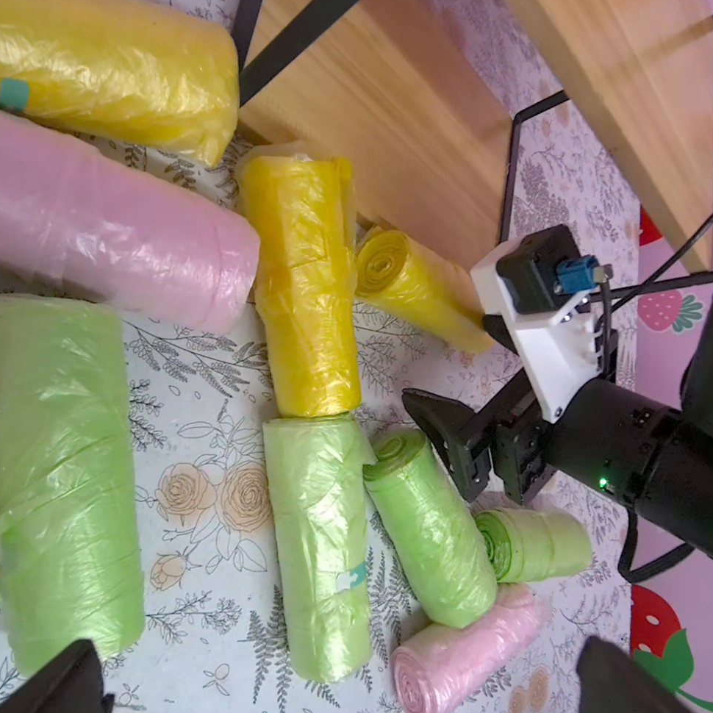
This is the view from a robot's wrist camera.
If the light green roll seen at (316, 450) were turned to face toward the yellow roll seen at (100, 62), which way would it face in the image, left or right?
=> left
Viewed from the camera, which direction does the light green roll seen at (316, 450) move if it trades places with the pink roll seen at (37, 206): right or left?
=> left
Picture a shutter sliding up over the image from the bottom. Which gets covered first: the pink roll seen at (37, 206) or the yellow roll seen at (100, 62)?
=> the pink roll
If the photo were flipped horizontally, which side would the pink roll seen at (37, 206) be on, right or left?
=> right
